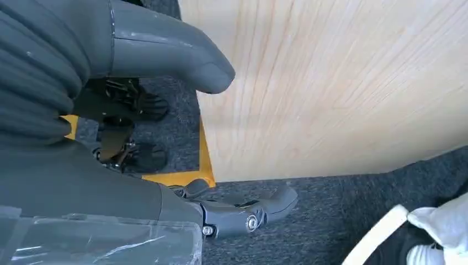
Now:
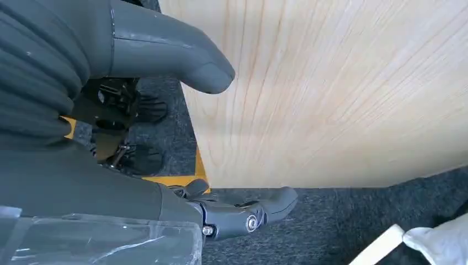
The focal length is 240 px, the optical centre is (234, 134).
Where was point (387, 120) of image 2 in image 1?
[390, 104]
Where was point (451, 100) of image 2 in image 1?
[452, 81]
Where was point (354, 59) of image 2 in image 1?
[359, 45]
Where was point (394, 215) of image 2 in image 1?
[397, 199]
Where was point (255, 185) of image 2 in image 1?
[260, 177]
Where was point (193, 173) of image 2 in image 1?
[197, 168]
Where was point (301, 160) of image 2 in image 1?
[305, 149]
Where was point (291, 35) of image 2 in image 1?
[299, 25]
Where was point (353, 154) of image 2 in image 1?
[356, 141]
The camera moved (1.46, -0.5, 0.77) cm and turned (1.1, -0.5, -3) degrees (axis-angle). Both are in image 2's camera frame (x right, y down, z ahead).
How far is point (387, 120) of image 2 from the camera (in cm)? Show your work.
Same point in image 1: (390, 104)
Lens distortion: small
With the camera's turn undone = (390, 104) rotated by (-1.1, 0.5, 3) degrees = (394, 117)
Parallax in x = 394 - 387 = 7 px, too small to triangulate
Depth by eye ≈ 33.4 cm
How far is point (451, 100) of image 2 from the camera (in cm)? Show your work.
Same point in image 1: (452, 81)
Lens distortion: small
With the camera's turn undone = (452, 81) rotated by (-1.1, 0.5, 3) degrees = (457, 97)
Parallax in x = 457 - 451 = 6 px, too small to triangulate
Depth by eye ≈ 28.5 cm
